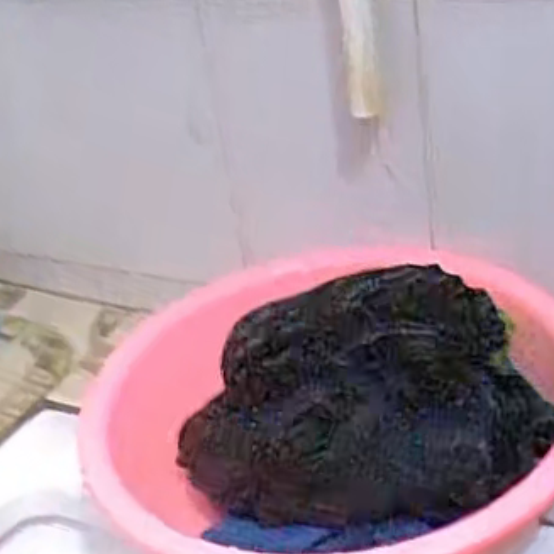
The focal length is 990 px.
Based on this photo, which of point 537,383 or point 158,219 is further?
point 158,219

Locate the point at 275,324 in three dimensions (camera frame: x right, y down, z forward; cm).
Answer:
(-0.1, 3.5, 72.5)

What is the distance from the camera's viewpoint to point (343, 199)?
104.3 cm

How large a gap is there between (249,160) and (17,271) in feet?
1.119

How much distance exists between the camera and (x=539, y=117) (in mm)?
932

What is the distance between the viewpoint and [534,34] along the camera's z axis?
82.3 cm

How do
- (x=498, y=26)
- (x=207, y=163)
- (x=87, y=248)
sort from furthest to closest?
(x=87, y=248), (x=207, y=163), (x=498, y=26)

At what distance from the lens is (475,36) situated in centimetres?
83.0

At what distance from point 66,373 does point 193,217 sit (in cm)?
21.8

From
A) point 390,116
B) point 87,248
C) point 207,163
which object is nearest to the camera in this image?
point 390,116

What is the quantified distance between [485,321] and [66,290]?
24.26 inches

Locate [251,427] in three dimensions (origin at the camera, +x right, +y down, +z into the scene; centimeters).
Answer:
(-1.9, 11.1, 73.0)

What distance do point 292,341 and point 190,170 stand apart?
1.225ft

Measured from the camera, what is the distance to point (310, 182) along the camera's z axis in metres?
1.023

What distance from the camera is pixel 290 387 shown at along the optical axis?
71.7cm

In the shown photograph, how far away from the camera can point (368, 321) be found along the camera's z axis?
0.713m

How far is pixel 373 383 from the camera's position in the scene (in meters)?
0.709

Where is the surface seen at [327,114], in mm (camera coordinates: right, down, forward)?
(48, -154, 931)

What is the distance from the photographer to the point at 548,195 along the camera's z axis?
102.7 cm

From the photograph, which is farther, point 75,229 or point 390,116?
point 75,229

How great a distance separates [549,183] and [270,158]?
288 millimetres

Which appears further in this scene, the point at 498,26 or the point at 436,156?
the point at 436,156

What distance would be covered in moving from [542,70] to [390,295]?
29.2cm
